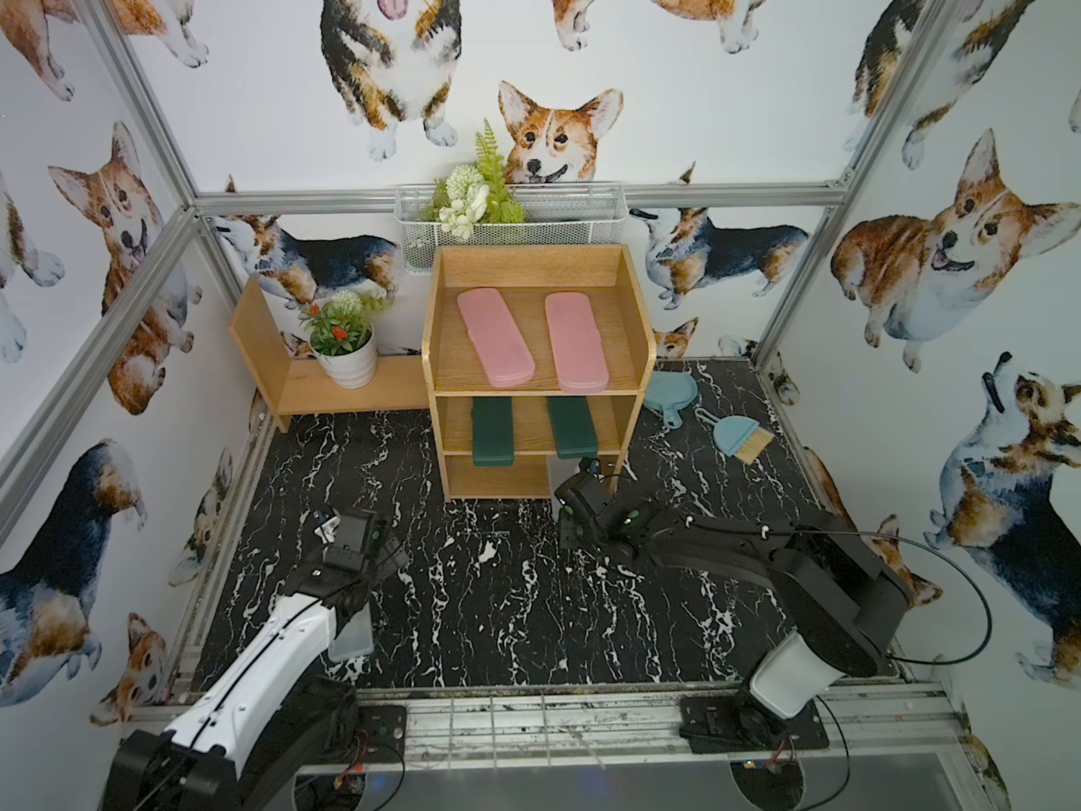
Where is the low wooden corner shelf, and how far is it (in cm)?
(293, 386), 111.7 cm
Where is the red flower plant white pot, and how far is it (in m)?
(342, 336), 0.992 m
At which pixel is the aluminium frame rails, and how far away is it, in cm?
(751, 709), 66.5 cm
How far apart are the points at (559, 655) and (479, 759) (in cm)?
18.7
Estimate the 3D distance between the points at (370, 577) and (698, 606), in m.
0.554
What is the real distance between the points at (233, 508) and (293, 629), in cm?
59.8
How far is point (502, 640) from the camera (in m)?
0.843
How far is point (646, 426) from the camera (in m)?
1.127
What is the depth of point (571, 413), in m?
0.901
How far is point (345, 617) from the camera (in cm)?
60.9
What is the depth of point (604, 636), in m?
0.845
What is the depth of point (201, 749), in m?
0.417
